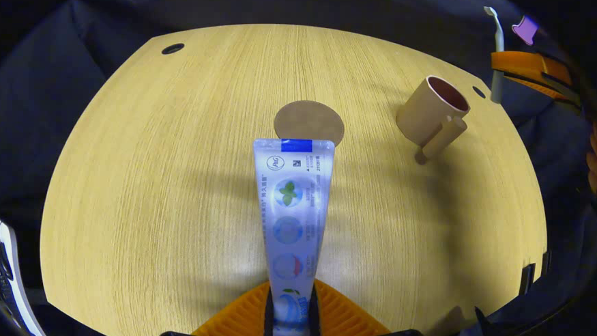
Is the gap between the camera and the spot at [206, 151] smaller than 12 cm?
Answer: No
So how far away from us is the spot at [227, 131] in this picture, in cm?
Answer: 20.4
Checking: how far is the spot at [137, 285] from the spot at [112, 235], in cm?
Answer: 6.0
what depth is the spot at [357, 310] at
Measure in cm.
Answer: 8.2
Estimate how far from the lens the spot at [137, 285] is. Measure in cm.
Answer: 12.4
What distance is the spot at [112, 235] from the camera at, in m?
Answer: 0.141
